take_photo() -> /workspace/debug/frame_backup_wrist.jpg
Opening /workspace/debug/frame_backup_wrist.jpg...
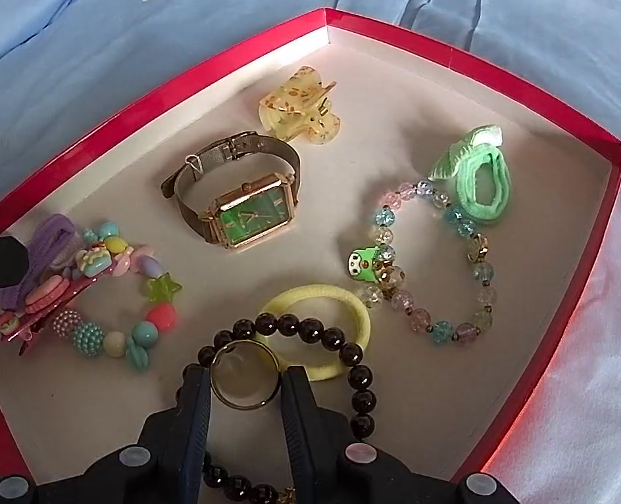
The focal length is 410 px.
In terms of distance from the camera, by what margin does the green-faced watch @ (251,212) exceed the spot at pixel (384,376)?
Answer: 2.7 cm
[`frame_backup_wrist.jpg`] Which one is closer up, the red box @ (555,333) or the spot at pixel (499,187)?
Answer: The red box @ (555,333)
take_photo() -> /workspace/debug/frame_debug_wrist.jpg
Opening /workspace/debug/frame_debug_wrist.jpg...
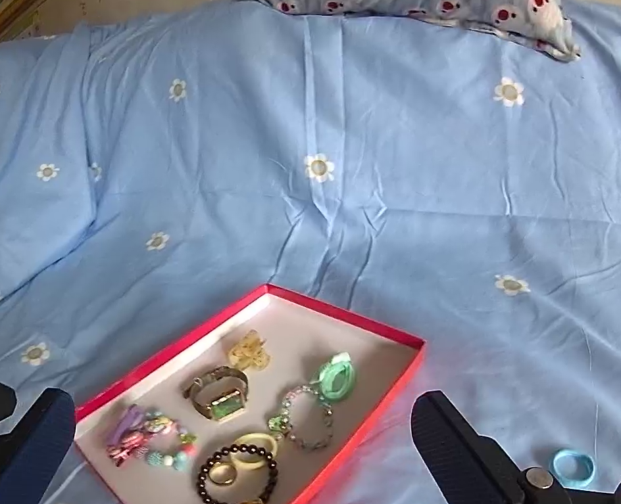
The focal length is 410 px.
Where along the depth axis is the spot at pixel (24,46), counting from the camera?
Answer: 78.9 cm
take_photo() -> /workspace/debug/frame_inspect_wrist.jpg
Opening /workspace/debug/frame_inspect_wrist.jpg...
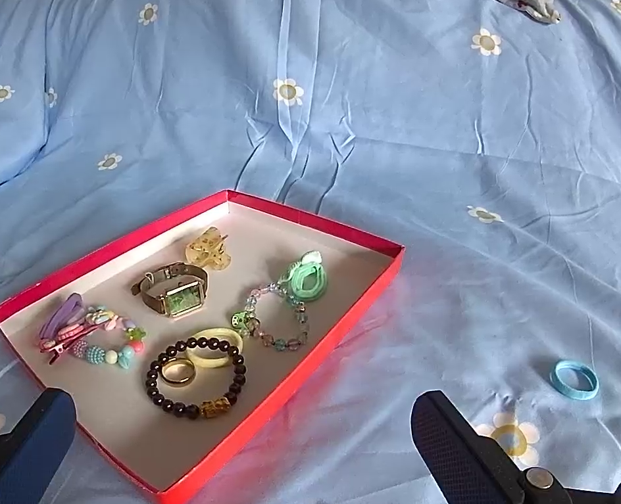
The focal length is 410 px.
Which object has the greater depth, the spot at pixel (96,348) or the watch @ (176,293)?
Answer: The watch @ (176,293)
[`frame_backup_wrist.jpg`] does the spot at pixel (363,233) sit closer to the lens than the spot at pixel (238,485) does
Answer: No
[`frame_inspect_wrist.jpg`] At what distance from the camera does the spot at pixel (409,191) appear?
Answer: 49.9 cm
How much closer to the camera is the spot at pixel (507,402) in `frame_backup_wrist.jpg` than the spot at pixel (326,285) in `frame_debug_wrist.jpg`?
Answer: 41.7 cm
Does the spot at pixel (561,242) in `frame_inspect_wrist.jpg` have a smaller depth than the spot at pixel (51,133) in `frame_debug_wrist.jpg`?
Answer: Yes
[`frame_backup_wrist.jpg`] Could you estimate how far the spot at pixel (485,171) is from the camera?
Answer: 17.6 cm
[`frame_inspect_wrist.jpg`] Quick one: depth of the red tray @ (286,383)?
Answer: 21.3 cm
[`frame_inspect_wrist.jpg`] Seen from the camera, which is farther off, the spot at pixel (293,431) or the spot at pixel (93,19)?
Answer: The spot at pixel (93,19)
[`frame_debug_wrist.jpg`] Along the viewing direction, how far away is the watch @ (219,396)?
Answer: 33.2 cm
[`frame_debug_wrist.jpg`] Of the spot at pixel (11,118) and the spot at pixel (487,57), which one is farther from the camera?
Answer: The spot at pixel (11,118)
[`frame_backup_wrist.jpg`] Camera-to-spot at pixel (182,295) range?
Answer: 14.7 cm
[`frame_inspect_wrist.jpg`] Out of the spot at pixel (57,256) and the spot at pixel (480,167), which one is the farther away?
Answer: The spot at pixel (480,167)
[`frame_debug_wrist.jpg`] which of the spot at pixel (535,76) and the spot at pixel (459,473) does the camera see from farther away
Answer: The spot at pixel (535,76)
